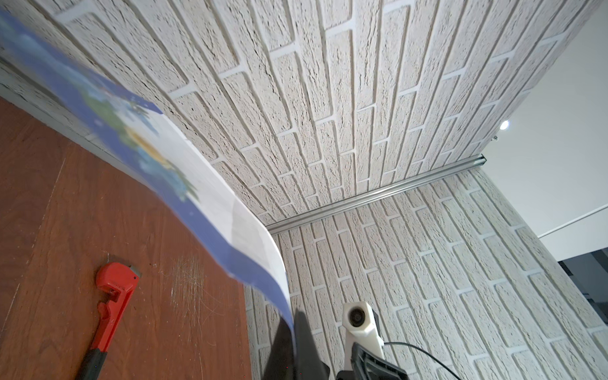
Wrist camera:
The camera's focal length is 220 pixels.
farther from camera: the surface at <429, 35> or the surface at <504, 277>? Answer: The surface at <504, 277>
Could you work out the distance between the red pipe wrench @ <113, 298> and the surface at <429, 35>? Roughly is fine. Answer: 657 mm
Looking at this photo, is the surface at <291, 84> or the surface at <479, 134> farther from where the picture was taken? Answer: The surface at <479, 134>
Is the red pipe wrench @ <113, 298> more remote from the camera than the surface at <470, 351>? Write 1 for yes and 0 for no. Answer: 0
For my depth test, please say which of the surface at <415, 267> and the surface at <191, 44> is the farther object. Answer: The surface at <415, 267>
What's the distance between the surface at <470, 351> and the surface at <479, 134>? Roughly is fine. Answer: 580 mm
